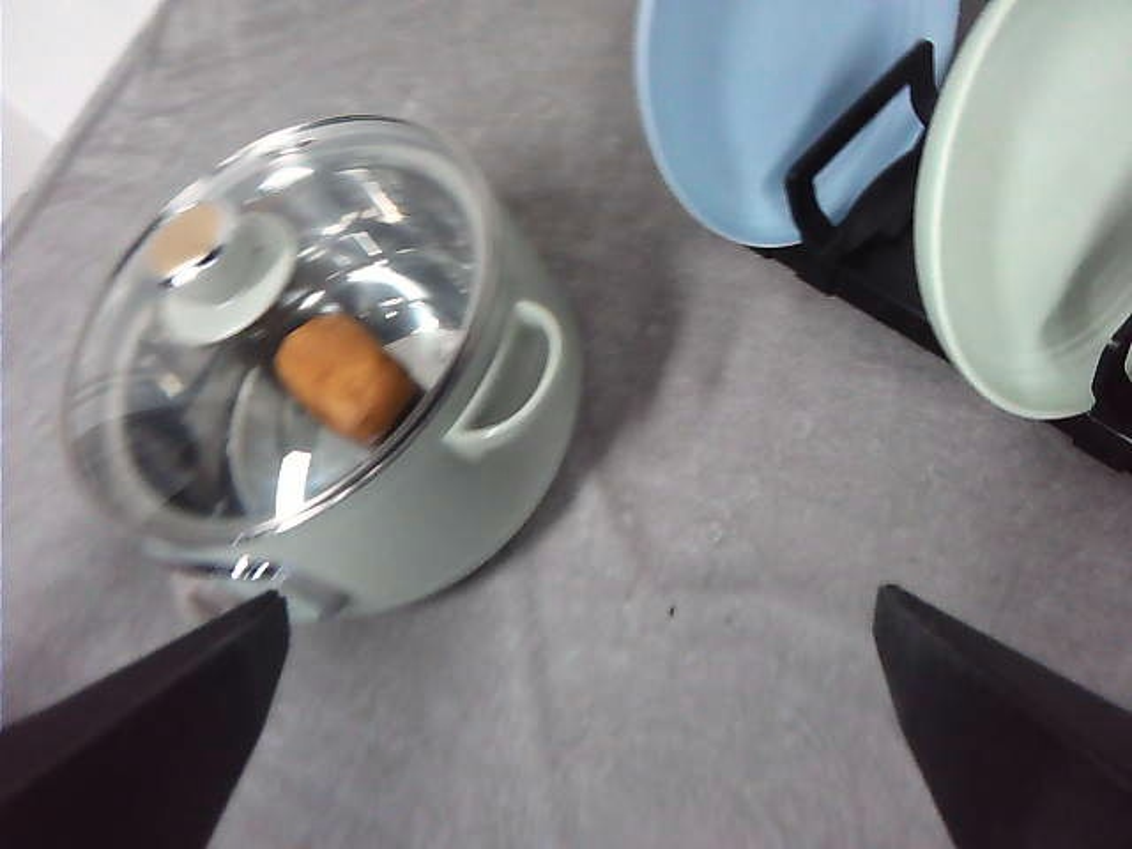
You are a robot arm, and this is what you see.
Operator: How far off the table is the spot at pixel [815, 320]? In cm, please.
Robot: 0.0cm
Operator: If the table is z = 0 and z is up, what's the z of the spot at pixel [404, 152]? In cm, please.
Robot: 13.3cm
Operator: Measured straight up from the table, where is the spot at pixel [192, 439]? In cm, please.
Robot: 8.4cm
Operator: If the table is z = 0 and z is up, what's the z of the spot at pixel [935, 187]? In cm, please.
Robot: 14.4cm
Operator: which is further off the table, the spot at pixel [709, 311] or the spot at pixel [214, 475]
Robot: The spot at pixel [214, 475]
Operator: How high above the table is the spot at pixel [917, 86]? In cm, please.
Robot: 5.3cm
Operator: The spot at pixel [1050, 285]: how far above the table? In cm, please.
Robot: 4.9cm
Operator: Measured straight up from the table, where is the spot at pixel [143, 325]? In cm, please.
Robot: 12.4cm
